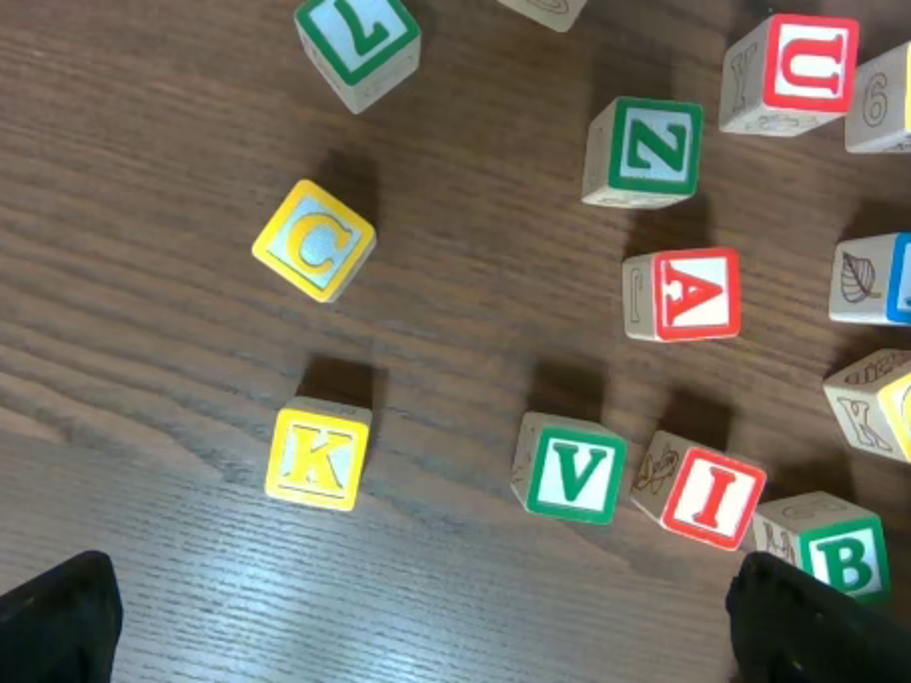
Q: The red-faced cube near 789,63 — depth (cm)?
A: 20.9
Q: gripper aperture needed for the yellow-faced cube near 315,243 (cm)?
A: 3.0
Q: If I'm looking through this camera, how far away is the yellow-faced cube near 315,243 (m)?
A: 0.208
